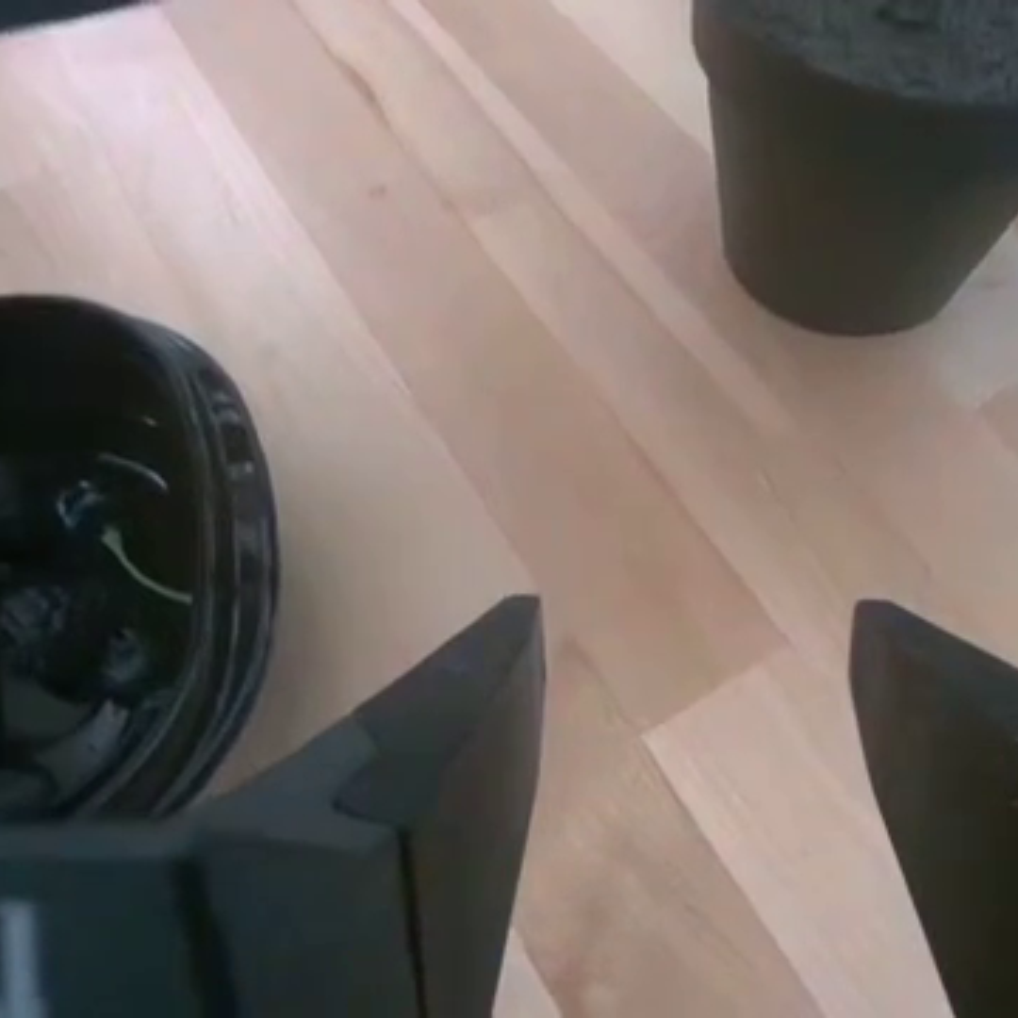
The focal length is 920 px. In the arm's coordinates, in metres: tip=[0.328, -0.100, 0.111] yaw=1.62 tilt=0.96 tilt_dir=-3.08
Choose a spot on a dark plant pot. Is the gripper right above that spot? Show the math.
Dark plant pot: pixel (880, 182)
Spot straight below the gripper: (671, 892)
Gap right in the picture ≈ 0.054 m
Gap up in the picture ≈ 0.152 m
Picture right, in the arm's axes = (cos(yaw), sin(yaw)) = (cos(1.62), sin(1.62)) = (-0.049, 0.999)
Picture up, in the arm's axes = (-sin(yaw), cos(yaw)) = (-0.999, -0.049)
Move = gap right * picture right + gap up * picture up = 0.054 * (-0.049, 0.999) + 0.152 * (-0.999, -0.049) = (-0.154, 0.046) m
Target = tip + move = (0.328, -0.100) + (-0.154, 0.046) = (0.174, -0.054) m
Length of the move = sqrt((-0.154)^2 + 0.046^2) = 0.161 m
Lined up (within 0.02 m)? 0.161 >= 0.02, so no
